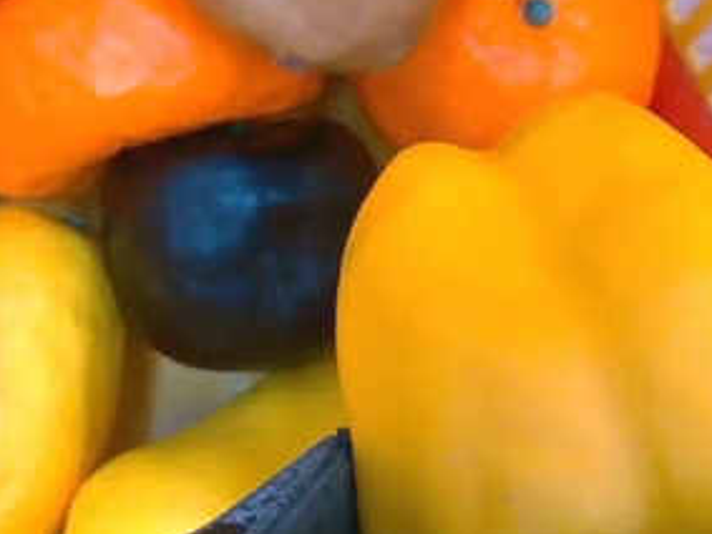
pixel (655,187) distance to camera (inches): 5.2
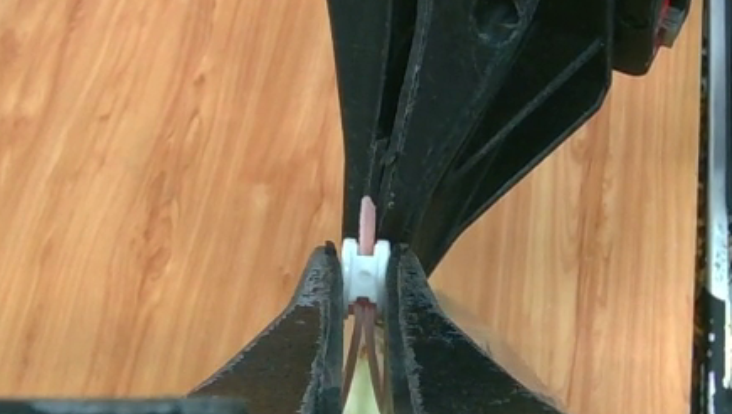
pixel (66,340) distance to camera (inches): 20.5
